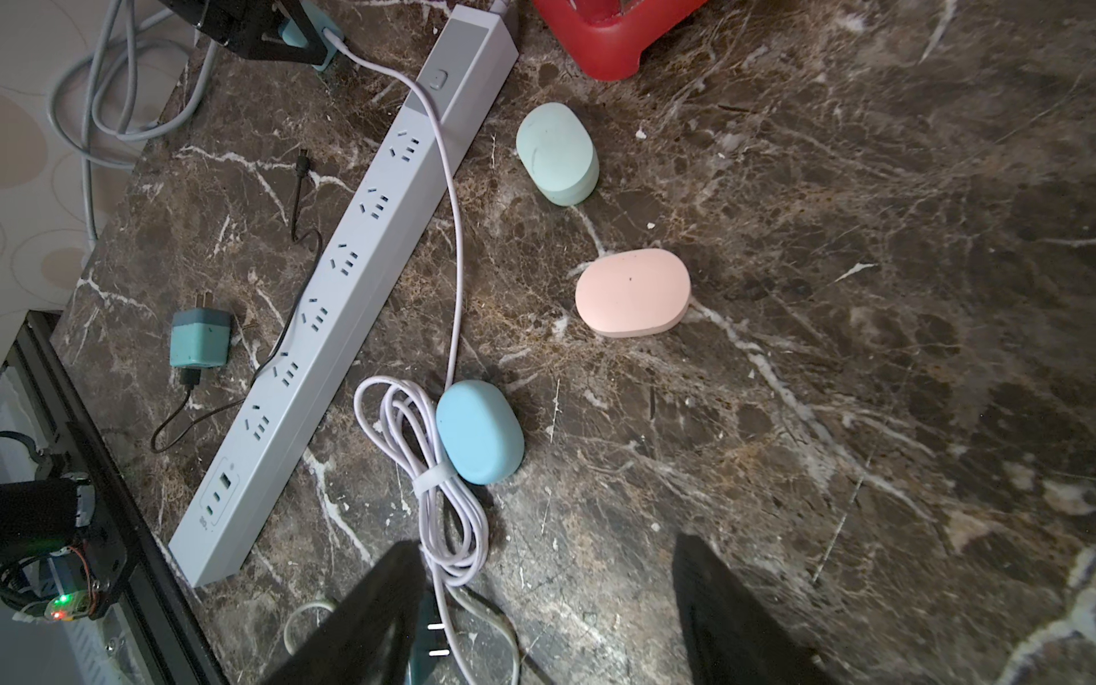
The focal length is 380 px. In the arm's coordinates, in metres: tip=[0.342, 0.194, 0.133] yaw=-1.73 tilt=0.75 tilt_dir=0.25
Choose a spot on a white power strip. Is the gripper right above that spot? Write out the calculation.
White power strip: pixel (474, 55)
Where the gripper would land: (626, 488)
Error right in the picture ≈ -0.086 m
Error up in the picture ≈ 0.256 m
Picture right, in the arm's axes = (cos(yaw), sin(yaw)) = (cos(-1.73), sin(-1.73)) = (-0.159, -0.987)
Picture up, in the arm's axes = (-sin(yaw), cos(yaw)) = (0.987, -0.159)
Move = error right × picture right + error up × picture up = -0.086 × (-0.159, -0.987) + 0.256 × (0.987, -0.159) = (0.266, 0.044) m
Target = tip + move = (0.342, 0.194) + (0.266, 0.044) = (0.608, 0.238) m
Length of the move = √(0.266² + 0.044²) = 0.270 m
Lined up (within 0.02 m)? 0.270 ≥ 0.02, so no
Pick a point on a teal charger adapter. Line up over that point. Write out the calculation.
Teal charger adapter: pixel (203, 324)
Where the gripper would land: (626, 488)
Error right in the picture ≈ -0.353 m
Error up in the picture ≈ 0.108 m
Picture right, in the arm's axes = (cos(yaw), sin(yaw)) = (cos(-1.73), sin(-1.73)) = (-0.159, -0.987)
Picture up, in the arm's axes = (-sin(yaw), cos(yaw)) = (0.987, -0.159)
Move = error right × picture right + error up × picture up = -0.353 × (-0.159, -0.987) + 0.108 × (0.987, -0.159) = (0.163, 0.331) m
Target = tip + move = (0.342, 0.194) + (0.163, 0.331) = (0.505, 0.525) m
Length of the move = √(0.163² + 0.331²) = 0.369 m
Lined up to begin with (within 0.02 m)? 0.369 ≥ 0.02, so no
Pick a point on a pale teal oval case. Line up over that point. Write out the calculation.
Pale teal oval case: pixel (477, 422)
Where the gripper would land: (626, 488)
Error right in the picture ≈ -0.077 m
Error up in the picture ≈ 0.032 m
Picture right, in the arm's axes = (cos(yaw), sin(yaw)) = (cos(-1.73), sin(-1.73)) = (-0.159, -0.987)
Picture up, in the arm's axes = (-sin(yaw), cos(yaw)) = (0.987, -0.159)
Move = error right × picture right + error up × picture up = -0.077 × (-0.159, -0.987) + 0.032 × (0.987, -0.159) = (0.044, 0.071) m
Target = tip + move = (0.342, 0.194) + (0.044, 0.071) = (0.386, 0.265) m
Length of the move = √(0.044² + 0.071²) = 0.084 m
Lined up to begin with (within 0.02 m)? 0.084 ≥ 0.02, so no
